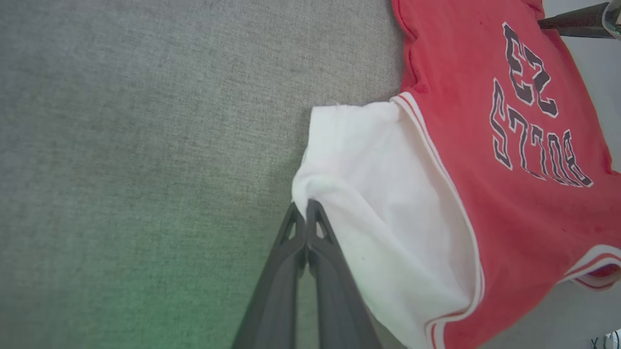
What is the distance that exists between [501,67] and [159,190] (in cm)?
27.3

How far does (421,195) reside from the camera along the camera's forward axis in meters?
0.139

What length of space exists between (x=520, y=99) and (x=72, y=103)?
30.6 centimetres

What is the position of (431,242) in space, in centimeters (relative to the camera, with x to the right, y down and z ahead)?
(6.8, 3.3, 13.7)

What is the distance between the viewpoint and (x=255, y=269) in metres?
0.108

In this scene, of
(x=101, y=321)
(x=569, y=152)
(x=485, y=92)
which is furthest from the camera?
(x=569, y=152)

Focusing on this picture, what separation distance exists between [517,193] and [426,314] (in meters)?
0.123

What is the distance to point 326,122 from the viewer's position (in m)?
0.120

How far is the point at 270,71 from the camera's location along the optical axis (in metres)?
0.120

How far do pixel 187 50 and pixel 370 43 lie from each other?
0.107 m

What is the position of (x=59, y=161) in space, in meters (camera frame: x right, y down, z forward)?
(-0.095, -0.009, 0.084)

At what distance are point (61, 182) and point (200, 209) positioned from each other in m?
0.050

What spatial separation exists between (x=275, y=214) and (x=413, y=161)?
0.086m

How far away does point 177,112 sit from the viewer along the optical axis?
0.101 metres

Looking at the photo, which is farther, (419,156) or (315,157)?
(419,156)

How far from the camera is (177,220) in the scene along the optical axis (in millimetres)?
98

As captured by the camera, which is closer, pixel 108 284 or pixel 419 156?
pixel 108 284

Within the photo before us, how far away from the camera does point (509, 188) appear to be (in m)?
0.173

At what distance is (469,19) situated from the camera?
192mm

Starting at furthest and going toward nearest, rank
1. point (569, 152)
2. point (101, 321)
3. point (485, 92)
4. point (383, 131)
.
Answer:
point (569, 152), point (485, 92), point (383, 131), point (101, 321)

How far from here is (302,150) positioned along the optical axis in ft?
0.399

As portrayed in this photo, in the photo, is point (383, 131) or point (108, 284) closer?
point (108, 284)

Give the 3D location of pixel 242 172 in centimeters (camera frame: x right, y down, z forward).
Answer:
(-3.2, -0.6, 10.9)
